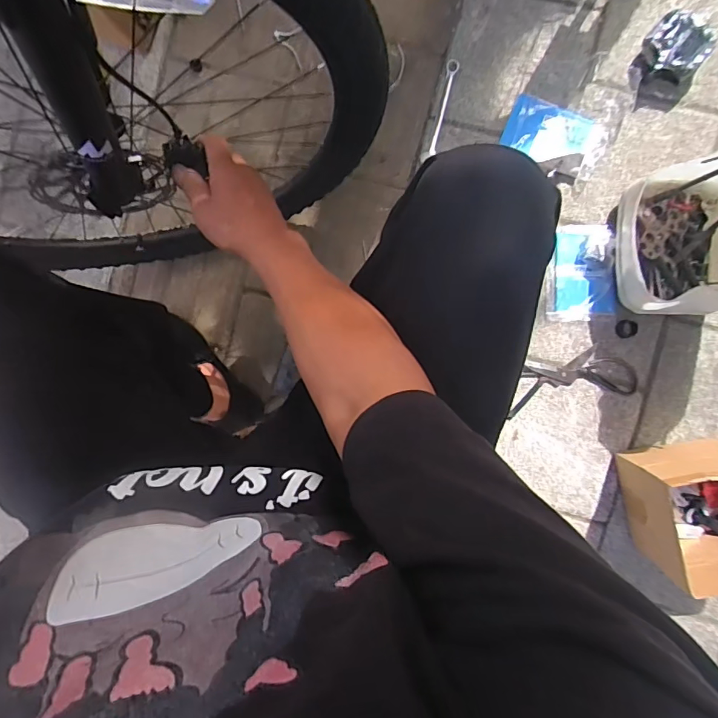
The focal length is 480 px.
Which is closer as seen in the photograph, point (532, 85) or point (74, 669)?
point (74, 669)

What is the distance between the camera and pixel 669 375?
32.98 inches

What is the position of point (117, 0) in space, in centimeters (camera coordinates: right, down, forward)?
(-18.6, -27.6, 37.1)

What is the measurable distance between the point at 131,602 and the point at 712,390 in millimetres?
912

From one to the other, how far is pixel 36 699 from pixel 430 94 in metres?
0.931

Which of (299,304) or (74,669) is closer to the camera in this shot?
(74,669)

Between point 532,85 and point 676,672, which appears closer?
point 676,672

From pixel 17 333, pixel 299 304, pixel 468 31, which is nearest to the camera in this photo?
pixel 299 304

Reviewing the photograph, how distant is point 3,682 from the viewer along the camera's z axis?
0.788 feet

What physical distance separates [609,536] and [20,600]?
2.924ft

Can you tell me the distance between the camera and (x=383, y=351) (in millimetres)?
359

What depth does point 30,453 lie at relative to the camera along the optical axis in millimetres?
510

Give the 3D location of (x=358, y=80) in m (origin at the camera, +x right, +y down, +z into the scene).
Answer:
(-0.001, -0.309, 0.534)

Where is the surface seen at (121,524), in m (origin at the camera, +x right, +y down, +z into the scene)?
(-0.171, 0.119, 0.348)

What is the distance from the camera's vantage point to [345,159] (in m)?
0.685

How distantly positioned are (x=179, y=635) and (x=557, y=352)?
77.0 centimetres

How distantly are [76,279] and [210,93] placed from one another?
1.415 ft

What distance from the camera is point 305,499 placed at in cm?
40.0

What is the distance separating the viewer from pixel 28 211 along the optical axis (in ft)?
3.011

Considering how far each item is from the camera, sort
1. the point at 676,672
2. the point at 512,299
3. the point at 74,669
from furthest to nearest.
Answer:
the point at 512,299
the point at 74,669
the point at 676,672

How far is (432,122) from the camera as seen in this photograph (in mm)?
853

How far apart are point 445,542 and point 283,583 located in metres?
0.094

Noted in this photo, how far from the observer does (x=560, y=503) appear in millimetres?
879
